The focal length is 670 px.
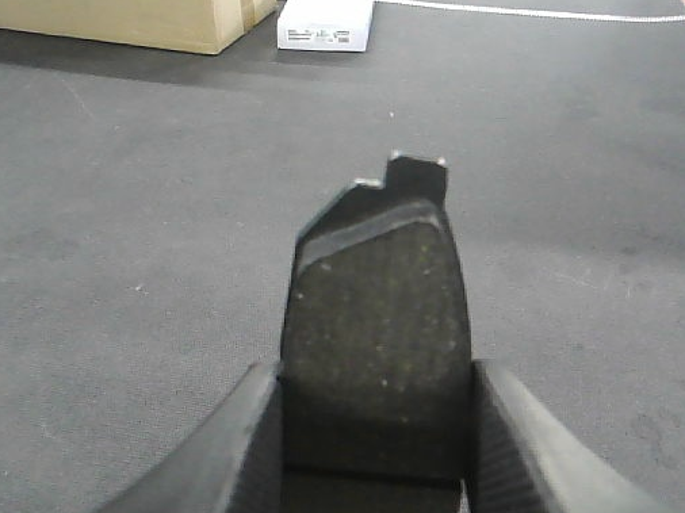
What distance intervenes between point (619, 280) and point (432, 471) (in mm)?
503

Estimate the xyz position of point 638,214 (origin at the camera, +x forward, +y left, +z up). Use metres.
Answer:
(0.655, -0.295, 0.042)

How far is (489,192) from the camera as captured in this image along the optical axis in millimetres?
693

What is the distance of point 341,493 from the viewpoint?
123 mm

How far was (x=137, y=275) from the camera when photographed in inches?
23.20

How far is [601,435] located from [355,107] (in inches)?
21.67

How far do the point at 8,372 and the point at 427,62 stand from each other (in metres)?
0.708

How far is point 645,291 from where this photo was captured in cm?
55.9

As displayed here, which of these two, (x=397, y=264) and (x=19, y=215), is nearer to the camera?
(x=397, y=264)

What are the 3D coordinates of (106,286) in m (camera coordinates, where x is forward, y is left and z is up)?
(0.578, 0.199, -0.025)

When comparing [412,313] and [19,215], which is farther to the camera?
[19,215]

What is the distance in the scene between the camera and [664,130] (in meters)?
0.802

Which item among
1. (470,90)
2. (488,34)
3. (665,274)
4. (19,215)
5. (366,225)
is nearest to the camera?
(366,225)

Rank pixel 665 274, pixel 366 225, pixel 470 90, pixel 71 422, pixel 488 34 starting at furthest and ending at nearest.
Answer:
pixel 488 34 → pixel 470 90 → pixel 665 274 → pixel 71 422 → pixel 366 225

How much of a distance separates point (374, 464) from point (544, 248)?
1.724ft

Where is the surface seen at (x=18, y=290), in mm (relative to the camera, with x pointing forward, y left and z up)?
(578, 271, -28)

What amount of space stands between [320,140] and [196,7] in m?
0.335

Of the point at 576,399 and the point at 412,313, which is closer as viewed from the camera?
the point at 412,313

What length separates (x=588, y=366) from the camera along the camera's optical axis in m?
0.491

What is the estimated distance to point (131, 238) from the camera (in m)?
0.634

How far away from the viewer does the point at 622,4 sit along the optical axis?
118.0 centimetres

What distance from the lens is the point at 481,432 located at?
11.5 centimetres

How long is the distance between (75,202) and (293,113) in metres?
0.295
